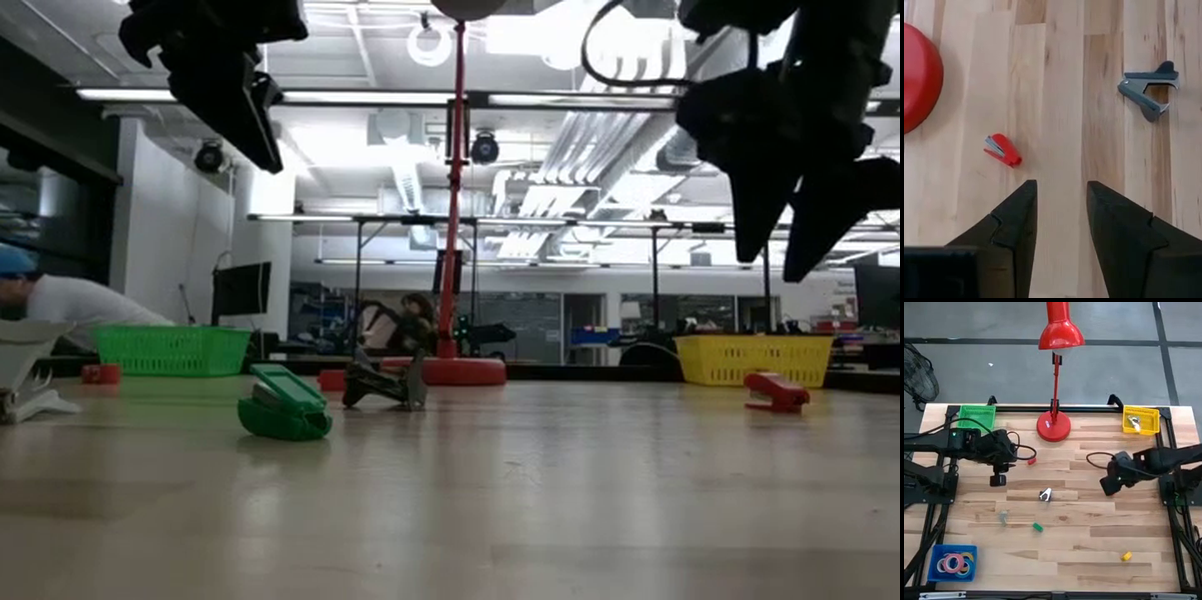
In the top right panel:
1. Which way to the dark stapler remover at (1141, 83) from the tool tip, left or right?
Right
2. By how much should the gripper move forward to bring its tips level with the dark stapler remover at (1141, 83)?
17.9 centimetres
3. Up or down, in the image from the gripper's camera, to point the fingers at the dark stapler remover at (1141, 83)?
Up
